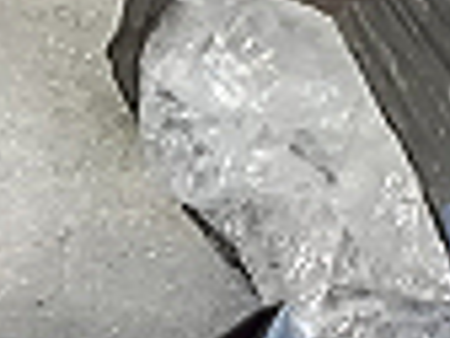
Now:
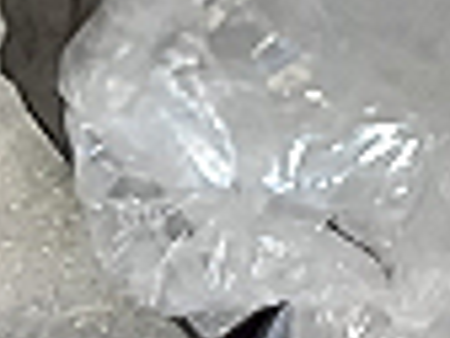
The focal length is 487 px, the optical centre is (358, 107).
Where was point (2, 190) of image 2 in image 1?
[84, 130]
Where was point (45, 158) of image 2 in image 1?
[112, 109]
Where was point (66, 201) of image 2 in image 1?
[125, 138]
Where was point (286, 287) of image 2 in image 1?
[262, 181]
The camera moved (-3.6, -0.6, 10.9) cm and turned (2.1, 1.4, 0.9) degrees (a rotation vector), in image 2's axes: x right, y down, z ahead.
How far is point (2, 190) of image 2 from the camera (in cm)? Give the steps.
Match in image 1: (84, 130)
Lens distortion: small
With the camera's turn undone = (84, 130) rotated by (-2.1, -1.4, -0.9) degrees = (68, 153)
Parallax in x = 68 - 2 = 66 px
Pixels from centre = 68 - 358 = -290 px
Depth = (focal length * move right - pixels from centre * move ahead) / parallax = (487 * (-3.6) - (-290) * 10.9) / 66 = (-1753.2 - (-3161)) / 66 = 1407.8 / 66 = 21.3 cm
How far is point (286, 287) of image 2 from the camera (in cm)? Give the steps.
Match in image 1: (262, 181)
Lens distortion: small
With the camera's turn undone = (262, 181) rotated by (-2.1, -1.4, -0.9) degrees = (250, 201)
Parallax in y = 201 - 287 = -86 px
Pixels from centre = 201 - 107 = 94 px
Depth = (focal length * move down - pixels from centre * move ahead) / parallax = (487 * (-0.6) - 94 * 10.9) / (-86) = (-292.2 - 1024.6) / (-86) = -1316.8 / (-86) = 15.3 cm
